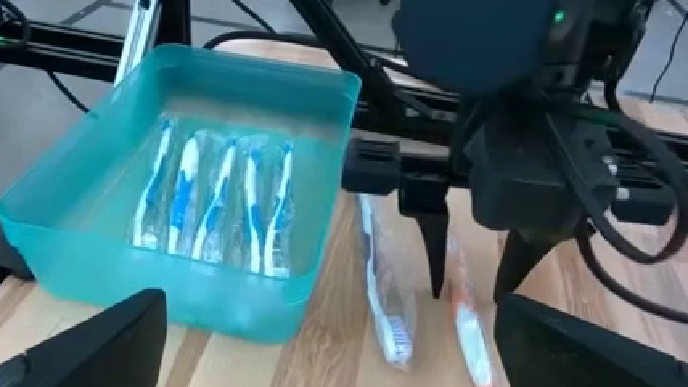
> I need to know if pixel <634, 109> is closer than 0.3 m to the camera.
nope
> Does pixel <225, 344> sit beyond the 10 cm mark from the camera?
yep
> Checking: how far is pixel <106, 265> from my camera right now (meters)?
I'd say 0.275 m.
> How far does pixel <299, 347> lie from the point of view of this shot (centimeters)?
Looks like 30.8 cm.
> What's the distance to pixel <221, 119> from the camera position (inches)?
Its depth is about 18.7 in.
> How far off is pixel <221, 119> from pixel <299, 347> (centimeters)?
Straight line: 24.7 cm.
